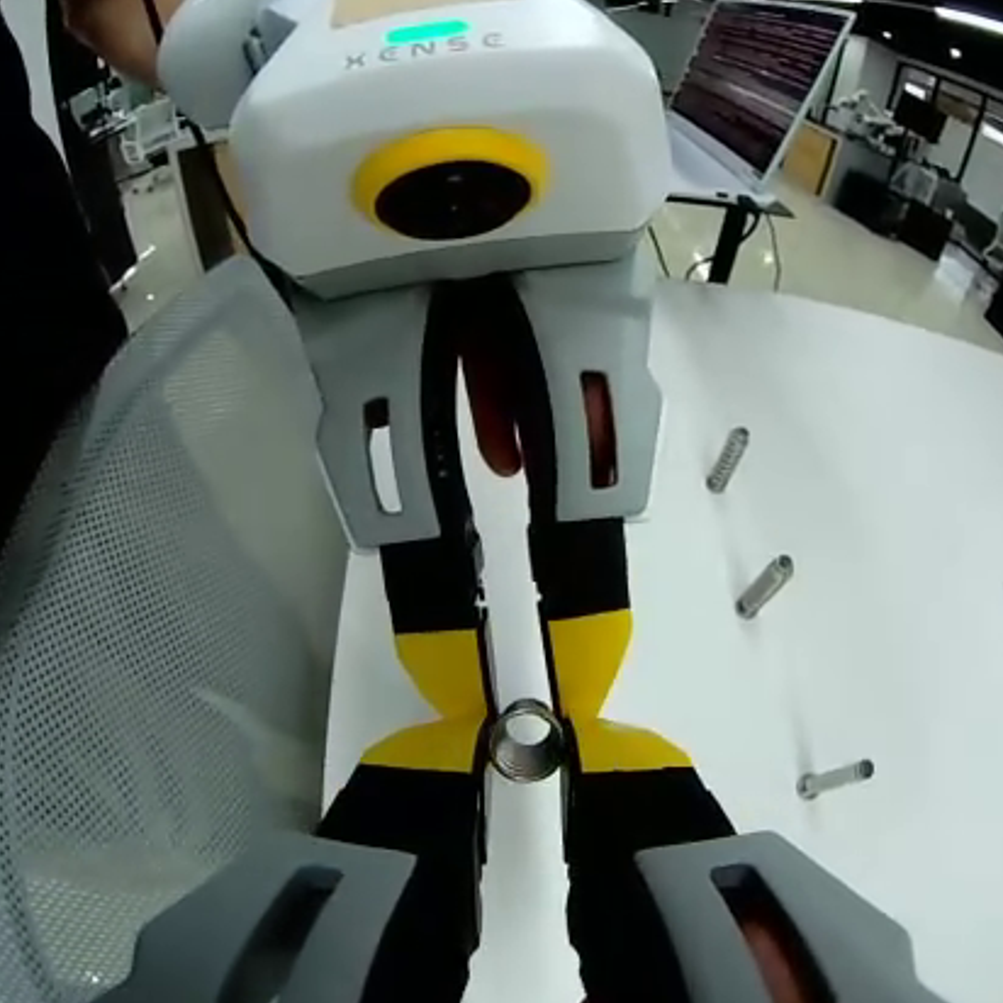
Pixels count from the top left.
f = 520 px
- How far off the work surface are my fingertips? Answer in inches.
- The drop is 5.6 inches.
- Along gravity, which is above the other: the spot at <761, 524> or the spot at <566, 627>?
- It's the spot at <566, 627>.
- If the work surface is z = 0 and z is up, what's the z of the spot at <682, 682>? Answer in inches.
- Its height is 0.0 inches.
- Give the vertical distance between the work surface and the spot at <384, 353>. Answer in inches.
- It's 8.2 inches up.
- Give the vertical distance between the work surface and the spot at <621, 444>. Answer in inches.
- Its height is 7.7 inches.
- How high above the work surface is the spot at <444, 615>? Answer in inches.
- It's 6.5 inches up.
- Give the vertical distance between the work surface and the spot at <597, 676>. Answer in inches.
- It's 6.1 inches up.
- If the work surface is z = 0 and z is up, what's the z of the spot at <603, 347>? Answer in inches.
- It's 8.4 inches up.
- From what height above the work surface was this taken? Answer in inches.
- It's 11.0 inches up.
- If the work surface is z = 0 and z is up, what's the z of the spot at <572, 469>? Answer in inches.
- Its height is 7.6 inches.
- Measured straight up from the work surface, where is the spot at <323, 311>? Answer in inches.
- It's 8.6 inches up.
